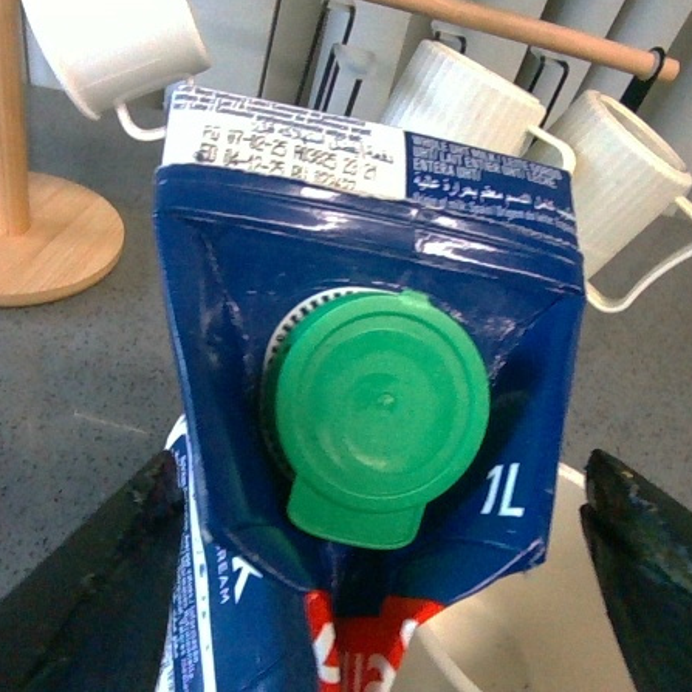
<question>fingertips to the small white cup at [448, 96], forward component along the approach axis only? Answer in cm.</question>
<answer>24.1cm</answer>
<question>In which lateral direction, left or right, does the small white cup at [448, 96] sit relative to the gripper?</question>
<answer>Right</answer>
